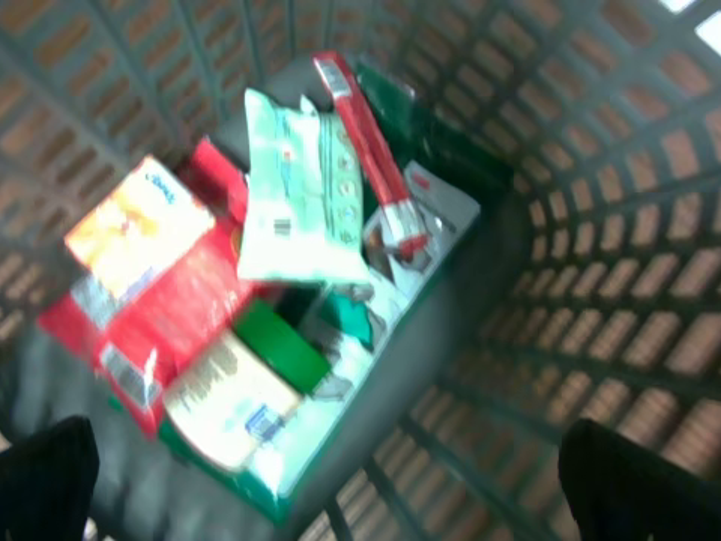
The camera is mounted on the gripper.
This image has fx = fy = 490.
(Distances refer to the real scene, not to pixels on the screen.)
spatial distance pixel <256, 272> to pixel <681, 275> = 22.0 centimeters
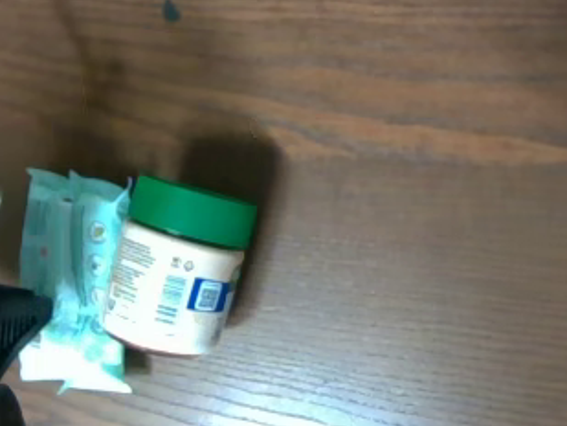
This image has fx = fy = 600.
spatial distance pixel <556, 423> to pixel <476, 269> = 8.9 centimeters
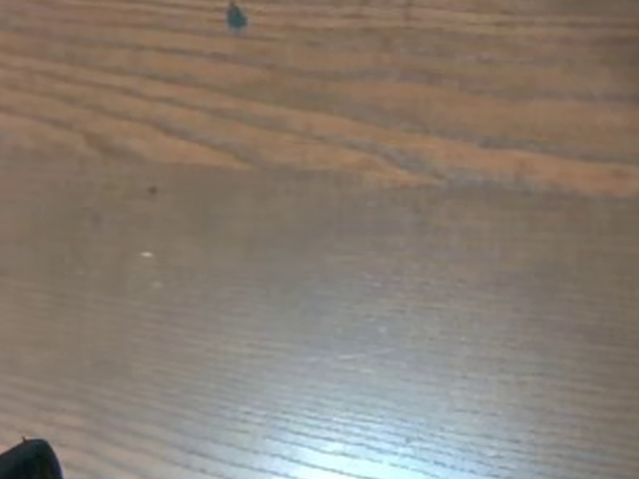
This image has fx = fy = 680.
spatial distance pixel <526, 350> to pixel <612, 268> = 5.6 centimeters
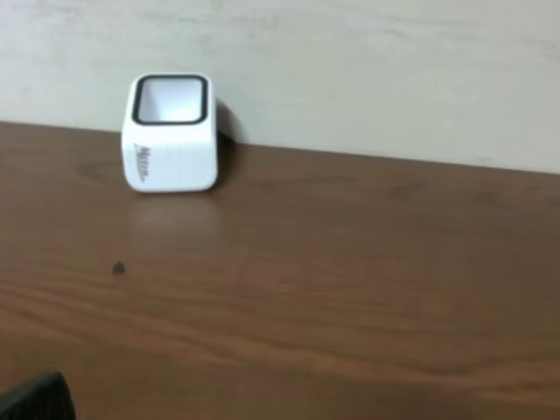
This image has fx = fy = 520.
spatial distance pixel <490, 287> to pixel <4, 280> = 36.7 centimeters
